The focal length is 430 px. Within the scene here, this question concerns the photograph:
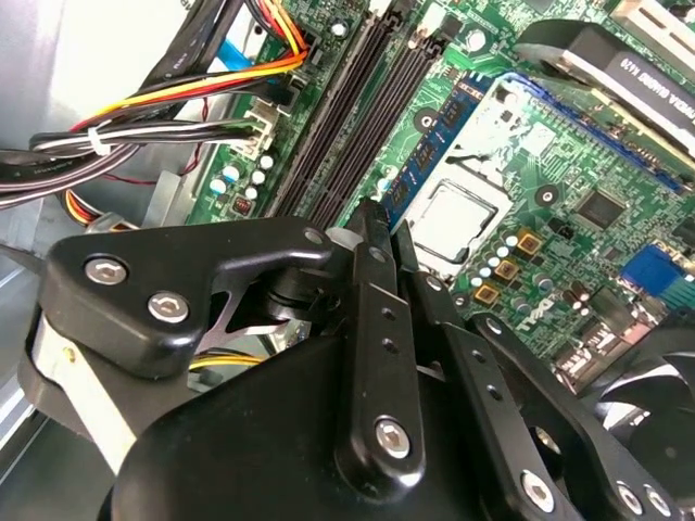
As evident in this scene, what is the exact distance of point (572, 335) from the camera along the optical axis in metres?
0.265

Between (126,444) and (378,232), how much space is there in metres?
0.099

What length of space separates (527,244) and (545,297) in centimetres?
4.4

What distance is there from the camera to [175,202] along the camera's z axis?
0.230 meters

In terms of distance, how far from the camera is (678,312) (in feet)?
0.624

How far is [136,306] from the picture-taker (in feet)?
0.231

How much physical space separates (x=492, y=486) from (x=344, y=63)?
0.163 meters

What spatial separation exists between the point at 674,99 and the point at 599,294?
0.476ft

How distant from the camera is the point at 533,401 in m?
0.104

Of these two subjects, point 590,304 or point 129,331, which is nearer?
point 129,331

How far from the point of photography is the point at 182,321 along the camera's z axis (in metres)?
0.072

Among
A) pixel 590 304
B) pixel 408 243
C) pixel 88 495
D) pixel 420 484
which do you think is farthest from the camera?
pixel 590 304

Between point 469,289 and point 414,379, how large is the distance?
17.5 centimetres

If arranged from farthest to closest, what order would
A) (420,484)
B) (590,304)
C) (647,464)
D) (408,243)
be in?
(590,304), (647,464), (408,243), (420,484)

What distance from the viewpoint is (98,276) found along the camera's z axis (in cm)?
7.2

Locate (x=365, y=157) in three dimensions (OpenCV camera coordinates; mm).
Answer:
(9, -48, 207)

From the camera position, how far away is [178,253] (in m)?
0.086

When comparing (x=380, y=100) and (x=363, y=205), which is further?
(x=380, y=100)

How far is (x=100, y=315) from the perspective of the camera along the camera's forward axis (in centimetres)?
6.8

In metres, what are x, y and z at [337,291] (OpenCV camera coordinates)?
(-0.002, 0.009, 0.114)

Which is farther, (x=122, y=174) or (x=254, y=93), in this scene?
(x=122, y=174)

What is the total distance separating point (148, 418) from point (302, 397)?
24 millimetres

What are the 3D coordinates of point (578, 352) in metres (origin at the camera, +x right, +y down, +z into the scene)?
(0.144, 0.059, 0.266)
